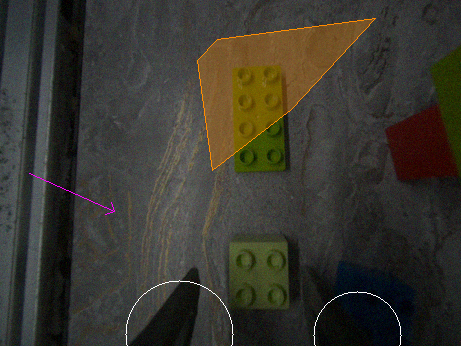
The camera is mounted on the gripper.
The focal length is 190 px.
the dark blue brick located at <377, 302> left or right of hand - Right
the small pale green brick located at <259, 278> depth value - 10 centimeters
